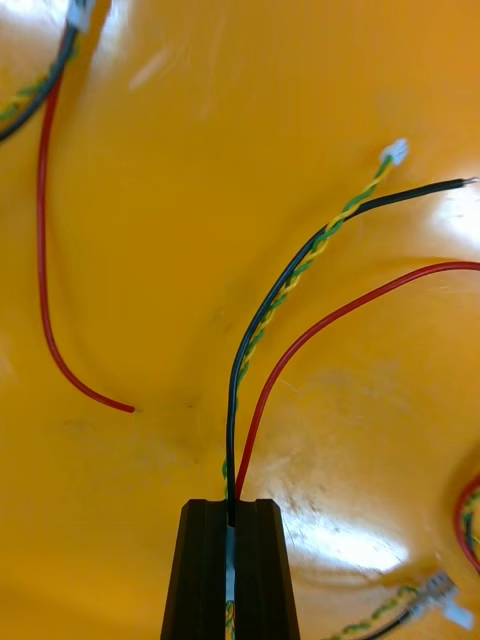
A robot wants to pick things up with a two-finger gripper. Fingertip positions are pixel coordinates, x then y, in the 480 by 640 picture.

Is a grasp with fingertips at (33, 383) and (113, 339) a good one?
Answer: Yes

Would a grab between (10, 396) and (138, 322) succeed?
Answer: Yes

